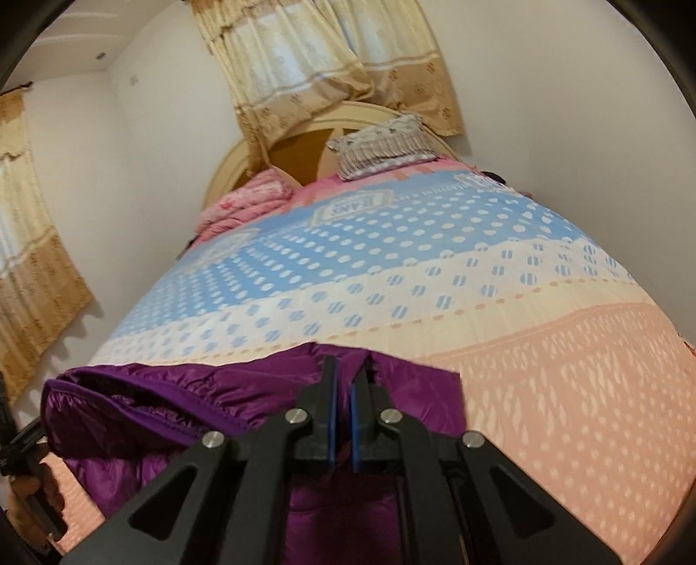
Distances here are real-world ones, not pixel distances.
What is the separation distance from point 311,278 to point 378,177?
0.91 meters

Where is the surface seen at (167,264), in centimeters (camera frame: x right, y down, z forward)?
(-160.8, -30.3, 211.4)

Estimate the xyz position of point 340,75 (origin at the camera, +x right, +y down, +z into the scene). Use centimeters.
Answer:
(0.8, -136.4, 122.3)

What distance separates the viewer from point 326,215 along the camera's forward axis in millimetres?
953

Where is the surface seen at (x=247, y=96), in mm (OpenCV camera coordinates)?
(-622, -1363, 1348)

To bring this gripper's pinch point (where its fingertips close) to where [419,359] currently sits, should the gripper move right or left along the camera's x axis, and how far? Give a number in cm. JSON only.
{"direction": "right", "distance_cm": 10.0}

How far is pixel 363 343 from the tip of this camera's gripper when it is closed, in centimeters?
25.5

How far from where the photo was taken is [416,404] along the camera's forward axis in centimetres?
22.0

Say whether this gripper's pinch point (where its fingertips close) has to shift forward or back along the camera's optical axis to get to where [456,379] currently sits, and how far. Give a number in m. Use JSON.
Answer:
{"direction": "forward", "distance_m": 0.115}

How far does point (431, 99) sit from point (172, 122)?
1.95 metres

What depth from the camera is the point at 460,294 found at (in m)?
0.39

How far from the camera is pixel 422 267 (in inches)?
19.10

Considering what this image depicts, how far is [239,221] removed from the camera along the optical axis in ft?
4.45

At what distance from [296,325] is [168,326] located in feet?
1.46

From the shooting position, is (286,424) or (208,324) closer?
(286,424)

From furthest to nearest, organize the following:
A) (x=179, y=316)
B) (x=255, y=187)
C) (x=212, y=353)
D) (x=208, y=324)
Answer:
1. (x=255, y=187)
2. (x=179, y=316)
3. (x=208, y=324)
4. (x=212, y=353)

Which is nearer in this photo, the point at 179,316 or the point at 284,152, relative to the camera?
the point at 179,316

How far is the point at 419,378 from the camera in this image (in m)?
0.24

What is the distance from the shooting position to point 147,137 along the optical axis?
5.004ft

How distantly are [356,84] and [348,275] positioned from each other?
1.47m

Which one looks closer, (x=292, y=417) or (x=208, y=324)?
(x=292, y=417)

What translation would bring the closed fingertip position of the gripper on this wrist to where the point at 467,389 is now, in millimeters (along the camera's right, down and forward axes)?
(141, 65, 129)

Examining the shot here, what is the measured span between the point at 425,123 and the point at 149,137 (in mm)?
2184

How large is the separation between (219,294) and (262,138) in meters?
1.34

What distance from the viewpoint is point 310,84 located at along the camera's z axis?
128.2 cm

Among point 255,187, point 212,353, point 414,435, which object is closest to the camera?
point 414,435

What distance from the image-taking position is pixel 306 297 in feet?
1.73
